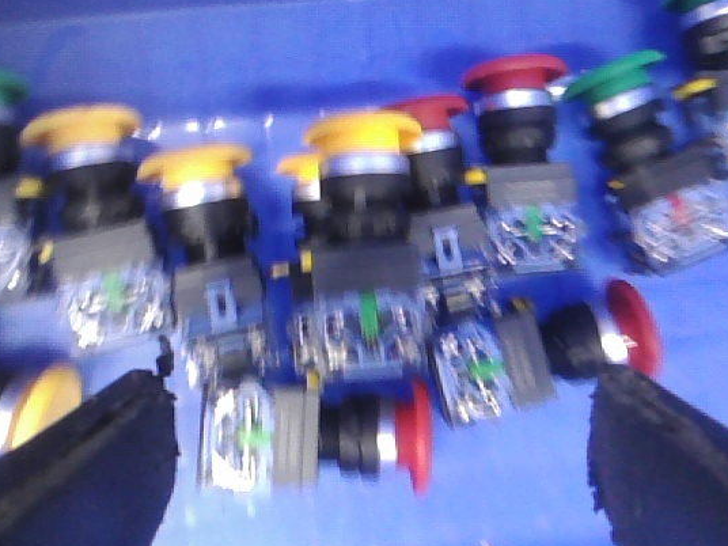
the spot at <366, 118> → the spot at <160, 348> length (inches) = 4.4
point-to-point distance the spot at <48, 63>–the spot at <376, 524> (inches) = 8.2
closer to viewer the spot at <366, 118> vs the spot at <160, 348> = spot at <366, 118>
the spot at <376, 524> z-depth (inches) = 9.8
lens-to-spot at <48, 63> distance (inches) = 9.7
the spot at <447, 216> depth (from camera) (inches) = 9.0
